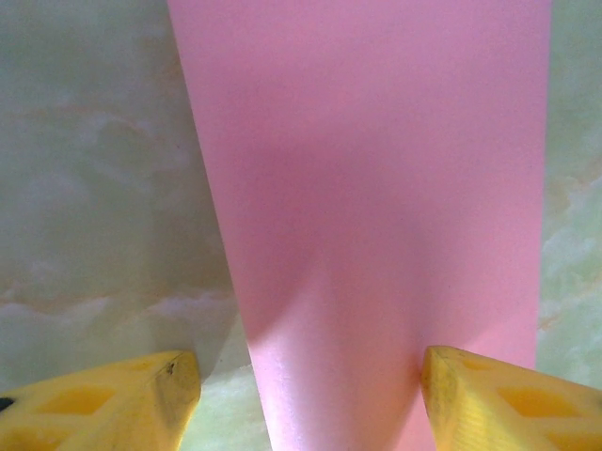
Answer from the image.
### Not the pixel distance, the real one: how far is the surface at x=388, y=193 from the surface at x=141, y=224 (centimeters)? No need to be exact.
6

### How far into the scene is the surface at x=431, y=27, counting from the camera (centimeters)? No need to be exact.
8

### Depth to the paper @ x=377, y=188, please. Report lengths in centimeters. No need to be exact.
9

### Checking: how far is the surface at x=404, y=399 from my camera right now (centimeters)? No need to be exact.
10

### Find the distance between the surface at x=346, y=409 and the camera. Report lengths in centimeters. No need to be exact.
10

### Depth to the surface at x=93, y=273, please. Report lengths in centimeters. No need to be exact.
8

